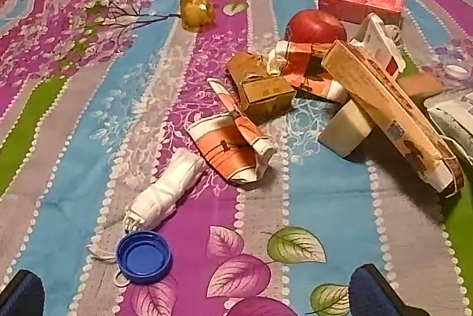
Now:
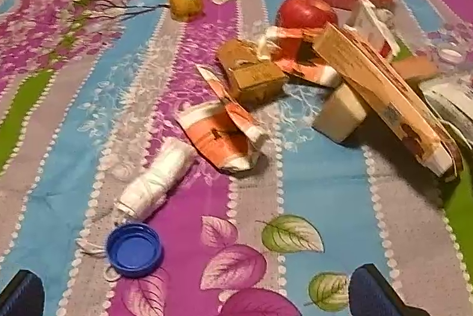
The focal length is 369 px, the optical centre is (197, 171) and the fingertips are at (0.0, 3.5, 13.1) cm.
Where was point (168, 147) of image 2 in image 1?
[178, 158]
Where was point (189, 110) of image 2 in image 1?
[200, 122]
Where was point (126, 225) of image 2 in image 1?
[136, 233]
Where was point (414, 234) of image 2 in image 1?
[414, 248]
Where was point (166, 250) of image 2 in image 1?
[174, 258]
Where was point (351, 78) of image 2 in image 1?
[357, 95]
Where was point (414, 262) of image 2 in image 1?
[413, 275]
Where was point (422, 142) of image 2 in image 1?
[424, 158]
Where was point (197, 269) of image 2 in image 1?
[204, 277]
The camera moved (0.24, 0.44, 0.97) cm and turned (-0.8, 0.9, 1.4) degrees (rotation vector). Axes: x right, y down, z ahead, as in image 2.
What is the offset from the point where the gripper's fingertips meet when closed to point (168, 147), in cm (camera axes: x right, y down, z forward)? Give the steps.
Match in image 1: (178, 158)
Lens distortion: small
Without the rotation = (178, 158) rotated by (0.8, -0.9, -1.4) degrees = (172, 153)
Parallax in y = 153 - 147 = 6 px, too small to triangulate
Depth by eye: about 30.2 cm
Right of the camera = (x - centre x) * depth / focal length = (168 - 197) * 30.2 / 369 = -2.4 cm
Down from the camera = (y - centre y) * depth / focal length = (147 - 171) * 30.2 / 369 = -2.0 cm
From the fingertips = (right, down, depth) - fingertips = (-2.4, -2.0, 30.2) - (0.0, 3.5, 13.1) = (-2.4, -5.5, 17.1) cm
Between the fingers? no
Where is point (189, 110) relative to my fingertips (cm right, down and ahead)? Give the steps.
Match in image 1: (200, 122)
Lens distortion: small
Without the rotation = (200, 122) rotated by (0.8, -0.9, -1.4) degrees = (193, 117)
Parallax in y = 117 - 110 = 7 px, too small to triangulate
Depth by eye: about 33.4 cm
Right of the camera = (x - centre x) * depth / focal length = (189 - 197) * 33.4 / 369 = -0.7 cm
Down from the camera = (y - centre y) * depth / focal length = (110 - 171) * 33.4 / 369 = -5.5 cm
From the fingertips = (right, down, depth) - fingertips = (-0.7, -5.5, 33.4) - (0.0, 3.5, 13.1) = (-0.7, -9.0, 20.3) cm
Between the fingers? no
